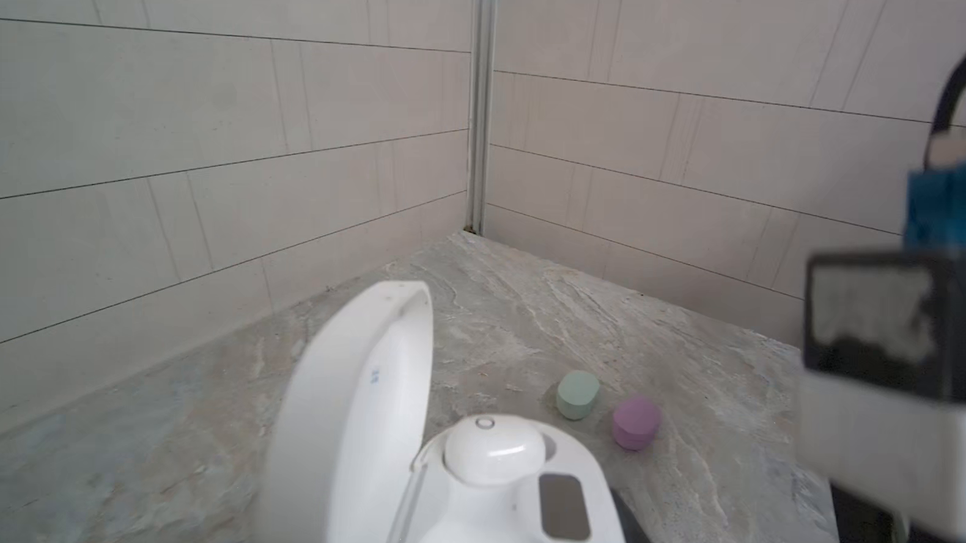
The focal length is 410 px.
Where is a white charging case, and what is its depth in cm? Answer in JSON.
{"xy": [471, 526], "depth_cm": 7.1}
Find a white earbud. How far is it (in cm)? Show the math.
Position in the image: (479, 449)
Opposite edges: (492, 415), (496, 485)
Size in pixels = √((496 − 492)² + (485 − 415)²) = 70 px
True size ≈ 1.4 cm
Depth = focal length × true size / size in pixels = 410 × 1.4 / 70 = 8.2 cm
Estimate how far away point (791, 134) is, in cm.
58.5
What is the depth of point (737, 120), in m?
0.615
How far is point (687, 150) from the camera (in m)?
0.666
